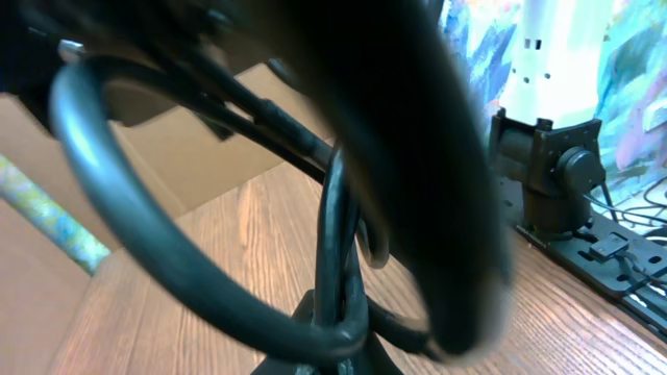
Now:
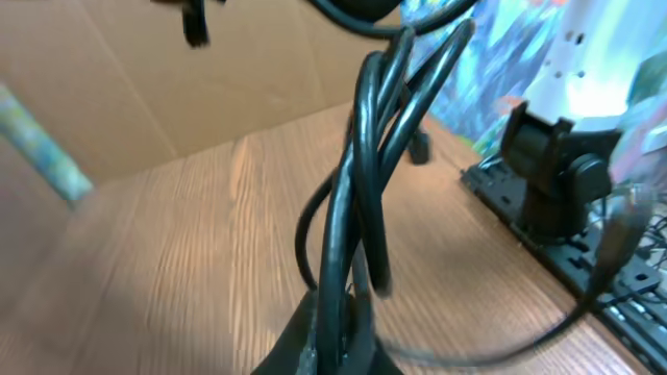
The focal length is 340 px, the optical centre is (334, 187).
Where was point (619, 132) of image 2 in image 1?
[598, 121]
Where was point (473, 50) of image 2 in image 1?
[456, 60]
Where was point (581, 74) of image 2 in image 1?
[547, 76]
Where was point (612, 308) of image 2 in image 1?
[631, 296]
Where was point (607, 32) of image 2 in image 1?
[561, 34]
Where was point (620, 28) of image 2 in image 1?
[572, 29]
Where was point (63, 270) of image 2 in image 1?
[89, 339]
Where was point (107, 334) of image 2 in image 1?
out of view
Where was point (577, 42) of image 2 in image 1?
[537, 47]
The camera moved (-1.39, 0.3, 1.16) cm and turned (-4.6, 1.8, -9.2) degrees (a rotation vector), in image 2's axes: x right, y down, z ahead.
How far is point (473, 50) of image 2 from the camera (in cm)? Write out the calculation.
In image 1: (456, 60)
Lens distortion: small
Corrected for the turn = (456, 60) rotated by (4.6, -1.8, 9.2) degrees = (469, 51)
Parallax in x = 469 − 473 = -4 px, too small to triangulate
Depth by eye ≈ 83.7 cm
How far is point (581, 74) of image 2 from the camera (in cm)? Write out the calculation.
In image 1: (547, 76)
Lens distortion: small
Corrected for the turn = (547, 76) rotated by (4.6, -1.8, 9.2) degrees = (555, 83)
Parallax in x = 555 − 581 = -26 px
Pixels from centre = 555 − 334 = 221 px
Depth = (focal length × move right − pixels from centre × move ahead) ÷ parallax = (340 × (-1.39) − 221 × 1.16) ÷ (-26) = (-472.6 − 256.36) ÷ (-26) = -728.96 ÷ (-26) = 28.0 cm
